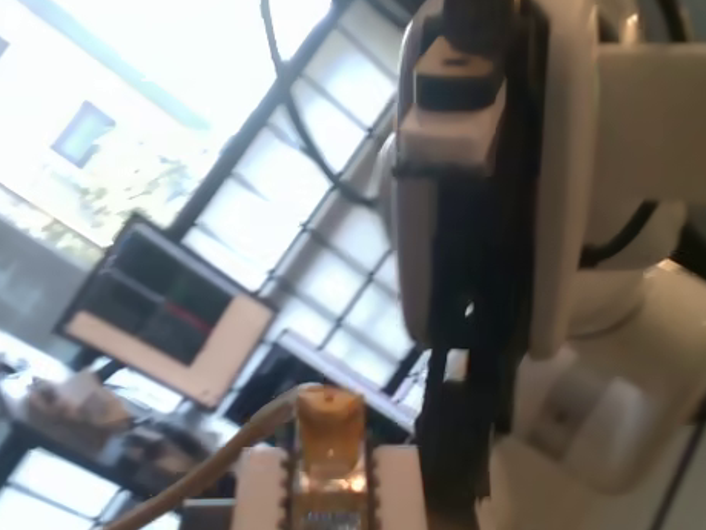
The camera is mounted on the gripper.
Input: Please report the distance between the lens and the surface at (16, 9).
Output: 8.1 ft
Input: How far from the camera would you say the surface at (122, 119) is?
Output: 8.6 ft
Input: What's the spatial distance between the surface at (232, 9) and the surface at (146, 232)?
Output: 3.3 ft
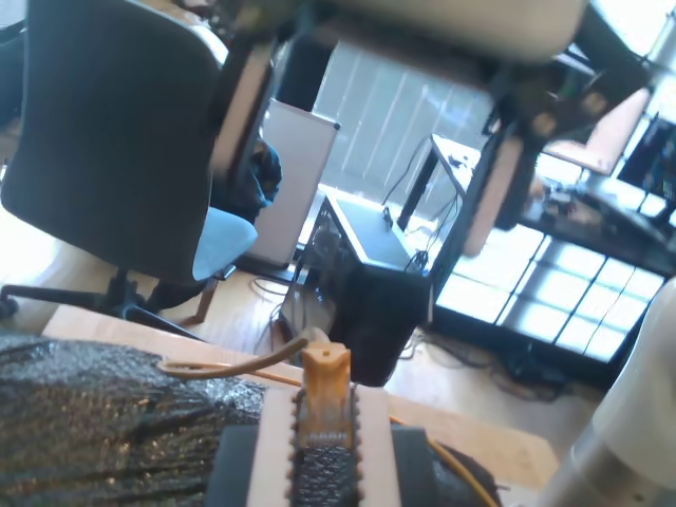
Input: Please report the distance between the lens and the plug near (325, 376).
Output: 0.4 ft
Input: How far from the camera would you say the surface at (95, 152) is?
Output: 3.9 ft
Input: What's the spatial distance between the plug near (325, 376) and the surface at (404, 166)?
Output: 8.8 ft
